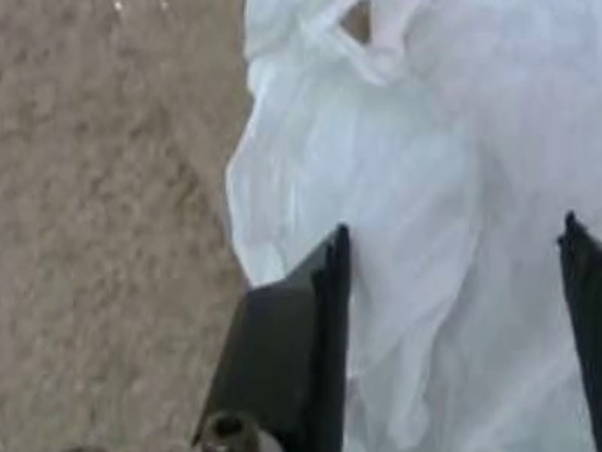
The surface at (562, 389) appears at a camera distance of 4.8 in.
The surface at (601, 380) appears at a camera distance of 4.0 in.
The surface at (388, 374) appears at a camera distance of 4.9 in.
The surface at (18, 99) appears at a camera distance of 6.5 in.
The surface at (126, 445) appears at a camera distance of 5.6 in.
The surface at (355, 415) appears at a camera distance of 5.0 in.
